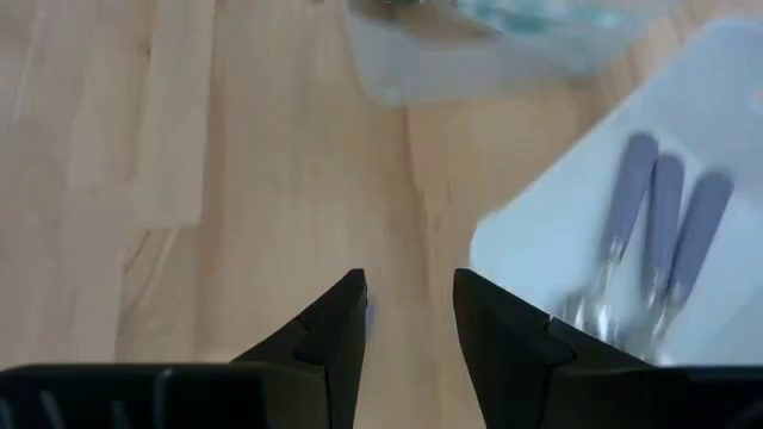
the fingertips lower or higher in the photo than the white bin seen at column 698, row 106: Lower.
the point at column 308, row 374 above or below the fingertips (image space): Below.
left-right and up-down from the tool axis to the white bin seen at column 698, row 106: 19 centimeters right, 4 centimeters up.
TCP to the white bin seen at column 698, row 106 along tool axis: 15 centimeters.
